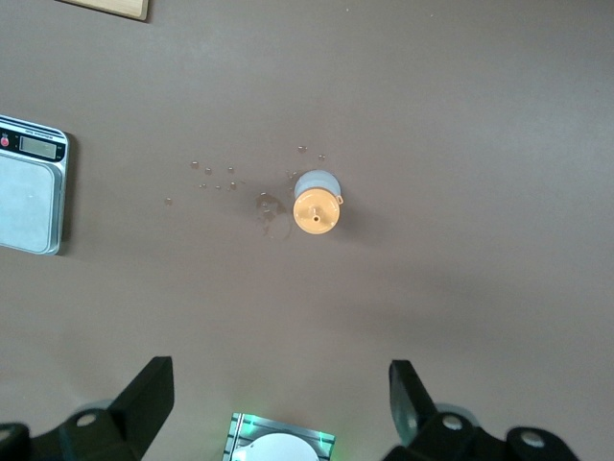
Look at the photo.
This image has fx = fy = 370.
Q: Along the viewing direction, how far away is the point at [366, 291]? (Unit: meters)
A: 0.619
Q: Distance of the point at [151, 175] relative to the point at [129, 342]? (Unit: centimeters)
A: 30.5
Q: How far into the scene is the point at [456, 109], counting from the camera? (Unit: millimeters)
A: 544
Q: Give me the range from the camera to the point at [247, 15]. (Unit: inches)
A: 20.7
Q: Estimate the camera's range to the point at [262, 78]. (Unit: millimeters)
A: 544
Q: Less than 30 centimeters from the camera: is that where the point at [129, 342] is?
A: No.
